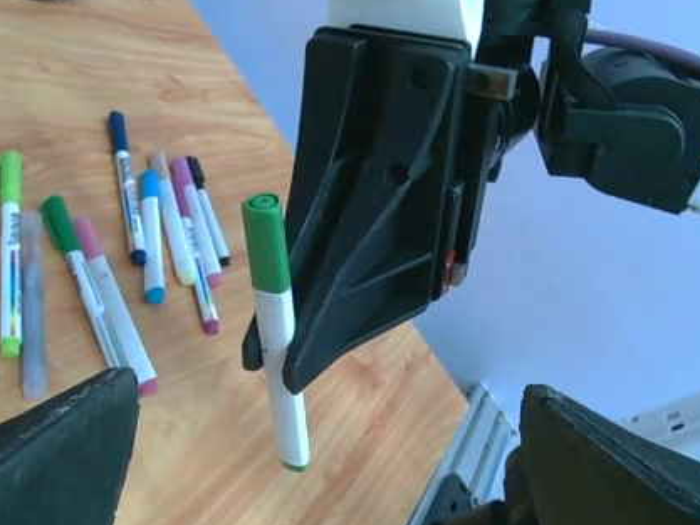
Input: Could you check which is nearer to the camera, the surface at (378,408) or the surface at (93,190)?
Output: the surface at (93,190)
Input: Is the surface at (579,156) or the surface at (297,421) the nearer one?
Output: the surface at (297,421)
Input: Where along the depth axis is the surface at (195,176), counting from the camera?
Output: approximately 54.2 cm
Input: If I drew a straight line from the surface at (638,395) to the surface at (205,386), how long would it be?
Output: approximately 54.2 cm
